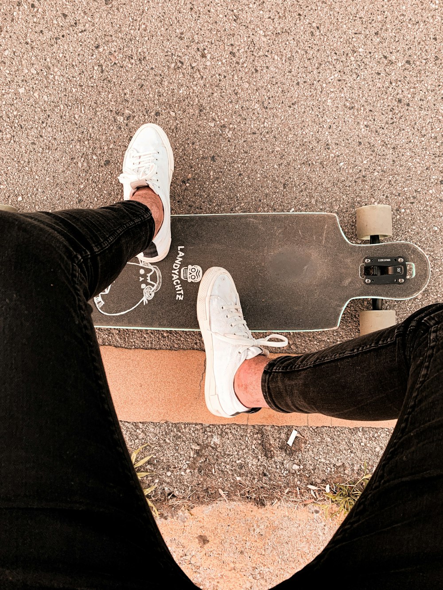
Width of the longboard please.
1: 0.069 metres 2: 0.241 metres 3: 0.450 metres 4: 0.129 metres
2
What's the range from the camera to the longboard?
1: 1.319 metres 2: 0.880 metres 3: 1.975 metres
2
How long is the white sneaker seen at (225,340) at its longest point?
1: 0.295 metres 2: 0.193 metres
1
